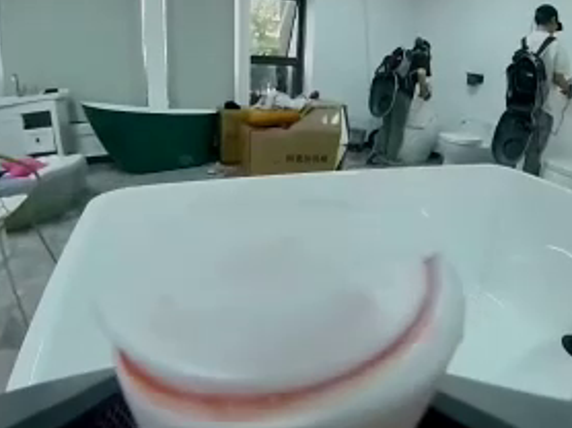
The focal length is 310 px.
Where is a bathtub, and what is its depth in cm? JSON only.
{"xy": [140, 138], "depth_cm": 236.3}
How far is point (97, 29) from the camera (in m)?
2.46
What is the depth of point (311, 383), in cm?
7.3
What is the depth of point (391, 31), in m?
3.20
